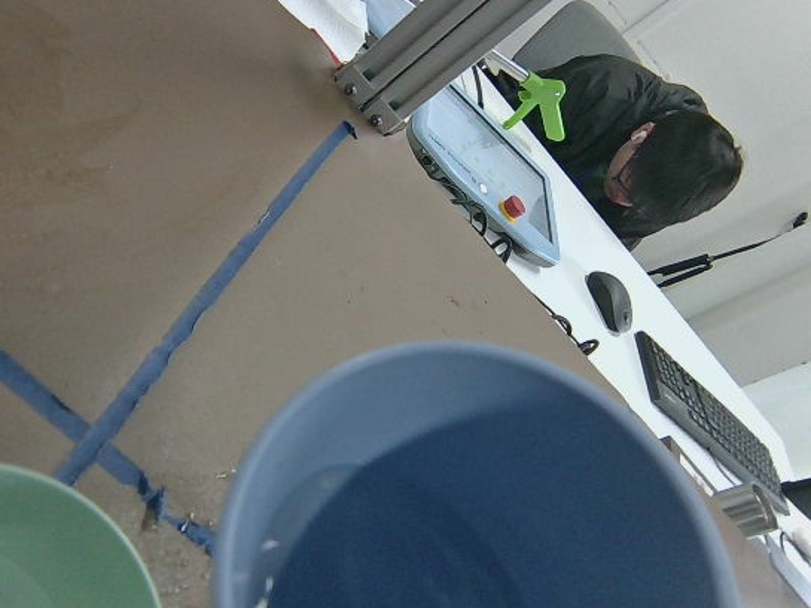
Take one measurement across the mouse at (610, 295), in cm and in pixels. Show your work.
Real size ≈ 9.5 cm
Edges: (599, 272), (626, 328)
Apparent size = √((626 - 599)² + (328 - 272)²) = 62 px
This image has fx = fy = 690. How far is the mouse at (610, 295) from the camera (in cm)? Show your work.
Depth = focal length · real size / apparent size = 690 · 9.5 / 62 = 105.7 cm
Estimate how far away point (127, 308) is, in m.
0.315
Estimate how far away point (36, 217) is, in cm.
30.4
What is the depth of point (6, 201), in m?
0.298
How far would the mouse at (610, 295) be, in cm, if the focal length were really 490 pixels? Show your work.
Depth = focal length · real size / apparent size = 490 · 9.5 / 62 = 75.1 cm
